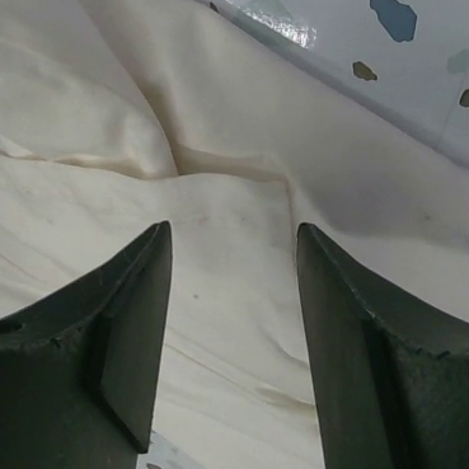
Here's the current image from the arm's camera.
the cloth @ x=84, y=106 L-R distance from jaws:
Left: 2 inches
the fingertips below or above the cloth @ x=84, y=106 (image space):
Below
